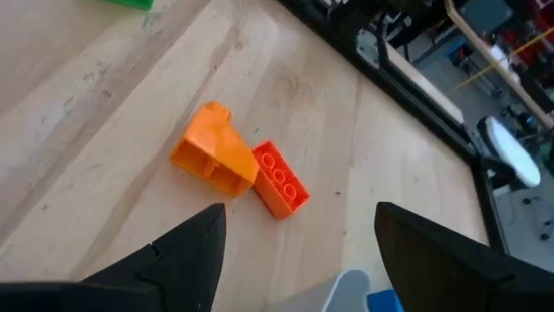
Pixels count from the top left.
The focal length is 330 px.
Of point 199,137 and point 261,152, which has the smaller depth?
It looks like point 199,137 is nearer.
Judging from the image, how far is point 67,201 from point 199,137? (in centimetres)
Somewhere around 9.2 centimeters.
Need depth of point 56,202 from the camera. (in centimetres)
The depth is 18.9 centimeters.
Tell me the distance from the viewpoint to point 546,191. (in centimetres)
Depth: 359.0 centimeters.
please estimate depth for point 67,201
(in centimetres)
Estimated at 19.2 centimeters.
camera to point 298,303 distance pls
(in centimetres)
The camera is 20.0 centimeters from point 298,303.
Give me the depth of point 85,229. (in centimetres)
About 19.1 centimeters.
